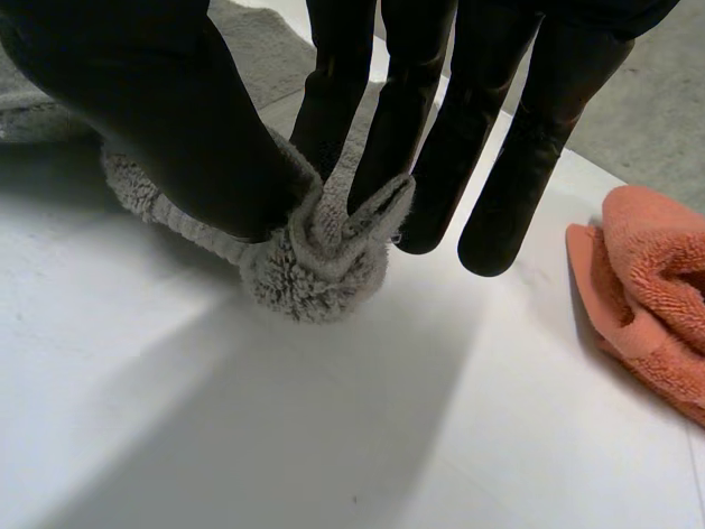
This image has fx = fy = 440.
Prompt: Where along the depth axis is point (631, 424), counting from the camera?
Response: 19.9 cm.

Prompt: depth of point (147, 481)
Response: 10.8 cm.

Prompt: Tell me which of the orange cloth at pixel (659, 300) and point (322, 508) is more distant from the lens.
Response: The orange cloth at pixel (659, 300).

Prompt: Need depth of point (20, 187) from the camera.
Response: 16.3 cm.

